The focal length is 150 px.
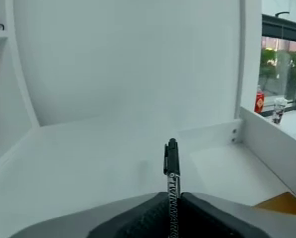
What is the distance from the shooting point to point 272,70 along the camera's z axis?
35.45 inches

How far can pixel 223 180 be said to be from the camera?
0.989 ft

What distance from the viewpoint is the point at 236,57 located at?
521 millimetres

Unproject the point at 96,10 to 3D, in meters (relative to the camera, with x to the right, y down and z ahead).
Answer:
(-0.167, -0.326, 0.399)

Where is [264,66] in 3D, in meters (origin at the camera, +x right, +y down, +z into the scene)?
(0.855, -0.400, 0.881)

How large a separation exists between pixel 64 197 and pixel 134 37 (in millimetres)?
455

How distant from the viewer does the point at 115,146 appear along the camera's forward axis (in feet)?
0.90

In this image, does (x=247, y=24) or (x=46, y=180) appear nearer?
(x=46, y=180)

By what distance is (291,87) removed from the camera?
0.99 m

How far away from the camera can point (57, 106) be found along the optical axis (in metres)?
0.50

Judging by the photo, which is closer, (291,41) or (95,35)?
(95,35)

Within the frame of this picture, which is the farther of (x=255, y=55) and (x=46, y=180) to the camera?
(x=255, y=55)

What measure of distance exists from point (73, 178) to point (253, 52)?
2.356 ft

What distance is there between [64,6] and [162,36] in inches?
12.84

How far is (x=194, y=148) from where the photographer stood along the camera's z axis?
406 mm

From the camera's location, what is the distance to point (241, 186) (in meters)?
0.27

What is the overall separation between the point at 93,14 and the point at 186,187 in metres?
0.51
